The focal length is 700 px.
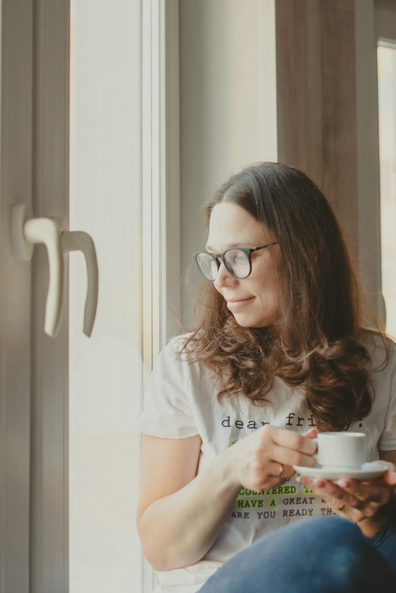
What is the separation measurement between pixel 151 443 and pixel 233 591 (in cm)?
35

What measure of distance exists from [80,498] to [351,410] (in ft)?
1.59

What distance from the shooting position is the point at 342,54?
5.93ft

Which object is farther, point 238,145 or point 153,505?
point 238,145

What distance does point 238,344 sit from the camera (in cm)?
125

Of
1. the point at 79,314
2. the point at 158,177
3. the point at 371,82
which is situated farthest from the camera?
the point at 371,82

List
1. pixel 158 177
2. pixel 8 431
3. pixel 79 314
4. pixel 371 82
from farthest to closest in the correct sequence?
pixel 371 82 > pixel 158 177 > pixel 79 314 > pixel 8 431

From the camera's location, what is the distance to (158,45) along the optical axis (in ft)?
5.14

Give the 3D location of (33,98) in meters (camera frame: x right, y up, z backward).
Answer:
(-0.24, 0.29, -1.03)

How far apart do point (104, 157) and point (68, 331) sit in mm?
400

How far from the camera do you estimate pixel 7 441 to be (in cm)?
96

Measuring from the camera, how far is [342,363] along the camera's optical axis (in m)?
1.24

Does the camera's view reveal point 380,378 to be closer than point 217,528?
No

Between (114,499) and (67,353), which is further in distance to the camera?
(114,499)

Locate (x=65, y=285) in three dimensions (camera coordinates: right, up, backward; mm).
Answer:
(-204, 18, -1072)

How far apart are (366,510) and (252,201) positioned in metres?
0.54

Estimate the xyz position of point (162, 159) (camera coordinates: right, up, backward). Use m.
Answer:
(-0.08, 0.31, -1.57)

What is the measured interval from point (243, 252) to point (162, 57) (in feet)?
2.05

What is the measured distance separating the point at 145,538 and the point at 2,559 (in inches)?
9.6

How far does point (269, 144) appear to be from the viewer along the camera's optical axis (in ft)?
5.41

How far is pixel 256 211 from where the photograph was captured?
3.98 ft

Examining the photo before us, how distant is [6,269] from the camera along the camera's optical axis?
97 centimetres

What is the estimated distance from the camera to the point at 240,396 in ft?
3.89
